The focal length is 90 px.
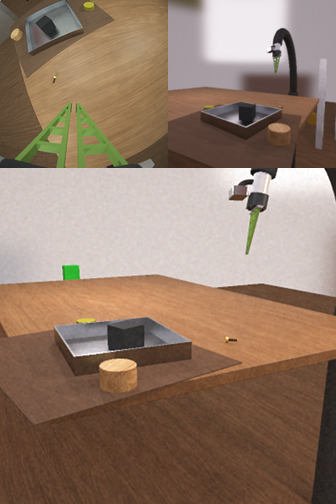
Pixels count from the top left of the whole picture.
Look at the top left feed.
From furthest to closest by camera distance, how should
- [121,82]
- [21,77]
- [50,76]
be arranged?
[21,77]
[50,76]
[121,82]

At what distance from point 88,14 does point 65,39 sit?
0.17 metres

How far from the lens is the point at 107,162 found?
1.017 feet

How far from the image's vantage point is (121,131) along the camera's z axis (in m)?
0.32

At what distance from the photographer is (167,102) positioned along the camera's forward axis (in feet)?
0.99

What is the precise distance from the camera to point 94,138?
32.3 centimetres

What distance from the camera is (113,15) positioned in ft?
1.13

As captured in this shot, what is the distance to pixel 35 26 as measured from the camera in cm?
36.8

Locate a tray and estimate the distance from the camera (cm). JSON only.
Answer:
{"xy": [61, 25], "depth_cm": 35.4}

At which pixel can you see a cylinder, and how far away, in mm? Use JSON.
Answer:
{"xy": [16, 34], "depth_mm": 335}

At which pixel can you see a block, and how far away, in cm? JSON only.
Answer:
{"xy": [46, 24], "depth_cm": 30.2}

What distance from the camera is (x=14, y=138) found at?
3.632 feet

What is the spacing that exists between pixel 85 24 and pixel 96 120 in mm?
399

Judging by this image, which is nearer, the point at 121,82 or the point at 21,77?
the point at 121,82

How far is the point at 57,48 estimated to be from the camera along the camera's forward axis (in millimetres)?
351

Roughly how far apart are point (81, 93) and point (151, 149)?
160.3 cm

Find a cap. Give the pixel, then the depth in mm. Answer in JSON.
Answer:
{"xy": [88, 6], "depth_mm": 328}

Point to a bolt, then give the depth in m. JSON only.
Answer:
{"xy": [54, 79], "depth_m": 0.337}

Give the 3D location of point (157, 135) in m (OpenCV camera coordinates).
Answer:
(0.361, 0.244, 0.297)

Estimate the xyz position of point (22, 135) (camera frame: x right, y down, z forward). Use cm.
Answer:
(-97.7, 85.8, 109.6)

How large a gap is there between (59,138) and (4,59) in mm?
1752
